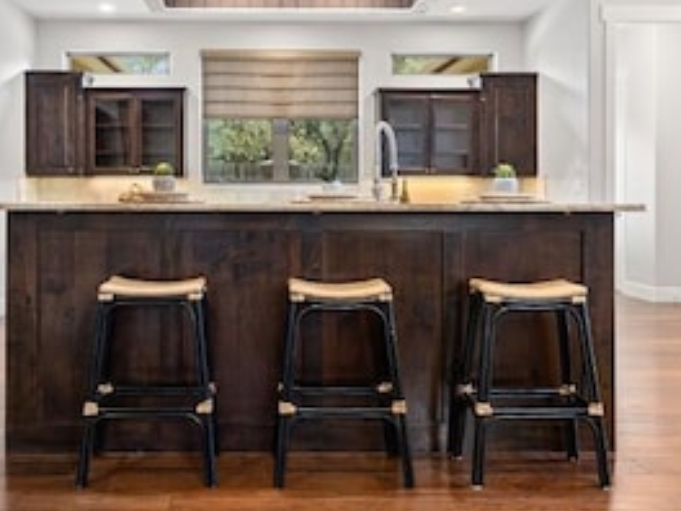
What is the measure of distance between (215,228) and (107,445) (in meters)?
0.98

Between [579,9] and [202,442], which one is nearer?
[202,442]

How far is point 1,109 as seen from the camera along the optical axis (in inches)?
290

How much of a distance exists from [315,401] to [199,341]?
22.7 inches

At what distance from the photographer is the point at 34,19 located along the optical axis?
27.1 feet

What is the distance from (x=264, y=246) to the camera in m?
3.52

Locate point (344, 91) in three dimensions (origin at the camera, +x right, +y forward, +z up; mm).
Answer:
(30, 8416, 1615)

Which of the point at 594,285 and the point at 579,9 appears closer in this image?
the point at 594,285

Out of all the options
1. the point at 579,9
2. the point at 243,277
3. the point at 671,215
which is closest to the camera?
the point at 243,277

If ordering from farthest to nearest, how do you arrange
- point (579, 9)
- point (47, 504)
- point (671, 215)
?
point (671, 215) > point (579, 9) > point (47, 504)

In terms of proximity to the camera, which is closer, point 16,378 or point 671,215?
point 16,378

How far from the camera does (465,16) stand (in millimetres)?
8449

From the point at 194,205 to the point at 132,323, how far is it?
53 centimetres

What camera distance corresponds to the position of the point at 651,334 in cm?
679

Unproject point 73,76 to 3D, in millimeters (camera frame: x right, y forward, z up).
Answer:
(-2493, 7881, 1676)

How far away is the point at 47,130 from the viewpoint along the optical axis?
788 centimetres

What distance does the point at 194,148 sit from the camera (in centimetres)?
826

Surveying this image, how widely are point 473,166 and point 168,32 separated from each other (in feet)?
10.7

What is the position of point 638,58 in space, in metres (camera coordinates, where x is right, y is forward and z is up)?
(3.00, 8.80, 2.01)

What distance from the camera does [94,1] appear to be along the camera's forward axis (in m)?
7.55

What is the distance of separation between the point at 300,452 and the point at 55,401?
1004 mm

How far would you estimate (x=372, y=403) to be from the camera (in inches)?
139

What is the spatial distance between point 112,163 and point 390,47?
2945 mm
